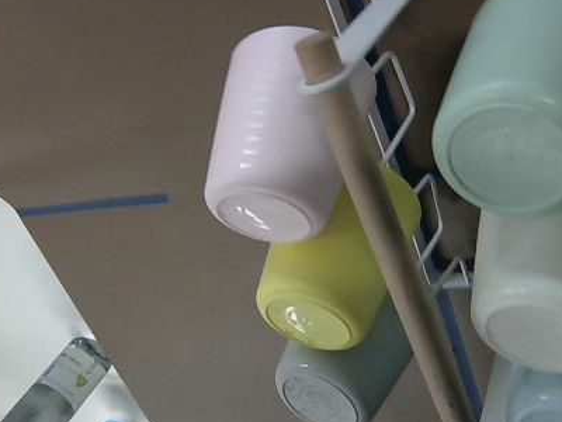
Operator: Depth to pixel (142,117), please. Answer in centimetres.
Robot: about 50.2 cm
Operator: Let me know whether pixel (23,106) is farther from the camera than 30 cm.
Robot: yep
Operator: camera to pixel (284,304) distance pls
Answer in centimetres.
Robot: about 31.8 cm
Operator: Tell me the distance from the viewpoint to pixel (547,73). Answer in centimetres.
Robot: about 21.6 cm
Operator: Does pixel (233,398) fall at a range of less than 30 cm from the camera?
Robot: nope
